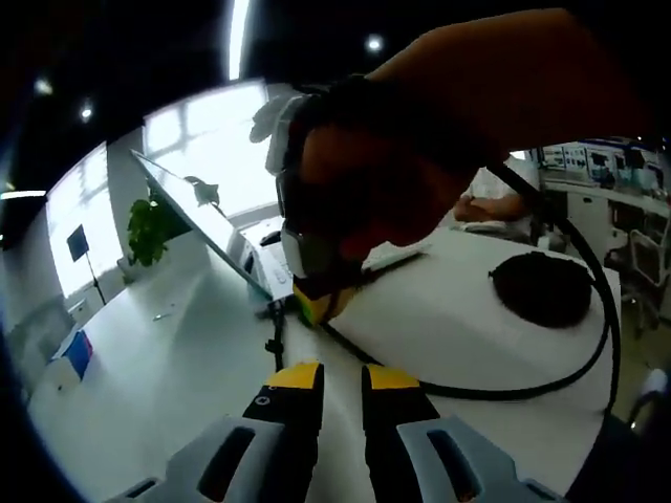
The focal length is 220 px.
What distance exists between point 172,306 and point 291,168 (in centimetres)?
42.6

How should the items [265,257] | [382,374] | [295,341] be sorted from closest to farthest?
[382,374] → [295,341] → [265,257]

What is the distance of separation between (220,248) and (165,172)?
173 mm

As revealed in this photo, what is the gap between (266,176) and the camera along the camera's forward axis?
2.446 m

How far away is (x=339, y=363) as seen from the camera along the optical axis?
0.159 metres

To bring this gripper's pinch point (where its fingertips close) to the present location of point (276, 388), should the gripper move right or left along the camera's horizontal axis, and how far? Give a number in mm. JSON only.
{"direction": "left", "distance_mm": 24}

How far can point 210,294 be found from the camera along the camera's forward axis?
373 mm

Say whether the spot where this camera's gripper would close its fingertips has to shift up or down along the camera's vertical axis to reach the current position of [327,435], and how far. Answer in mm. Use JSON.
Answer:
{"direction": "down", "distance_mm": 48}

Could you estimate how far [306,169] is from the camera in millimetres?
113

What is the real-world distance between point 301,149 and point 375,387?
131 millimetres

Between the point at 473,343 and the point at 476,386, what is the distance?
42 millimetres

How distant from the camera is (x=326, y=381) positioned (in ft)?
0.467

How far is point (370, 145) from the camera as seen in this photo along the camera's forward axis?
90 millimetres

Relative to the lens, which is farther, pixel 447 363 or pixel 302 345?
pixel 302 345

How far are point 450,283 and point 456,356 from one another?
115mm

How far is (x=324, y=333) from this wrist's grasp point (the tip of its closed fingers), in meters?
0.077

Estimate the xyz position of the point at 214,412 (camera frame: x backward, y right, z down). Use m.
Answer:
(-0.119, -0.095, 0.111)

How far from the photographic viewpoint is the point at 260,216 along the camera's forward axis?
254.5cm

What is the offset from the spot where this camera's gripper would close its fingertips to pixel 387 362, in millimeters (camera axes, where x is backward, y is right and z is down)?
(-26, 36, 21)

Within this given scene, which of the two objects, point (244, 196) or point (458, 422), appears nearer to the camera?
point (458, 422)

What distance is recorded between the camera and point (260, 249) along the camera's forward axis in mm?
535

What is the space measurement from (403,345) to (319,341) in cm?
7.4

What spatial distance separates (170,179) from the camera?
224 millimetres

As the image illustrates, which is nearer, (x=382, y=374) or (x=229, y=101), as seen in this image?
(x=382, y=374)

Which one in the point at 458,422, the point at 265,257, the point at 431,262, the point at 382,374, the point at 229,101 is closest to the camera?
the point at 458,422

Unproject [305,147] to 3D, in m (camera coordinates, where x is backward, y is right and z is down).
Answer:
(-0.109, -0.020, -0.065)

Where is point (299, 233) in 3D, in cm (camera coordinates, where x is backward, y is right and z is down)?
(-13.0, -2.5, -1.9)
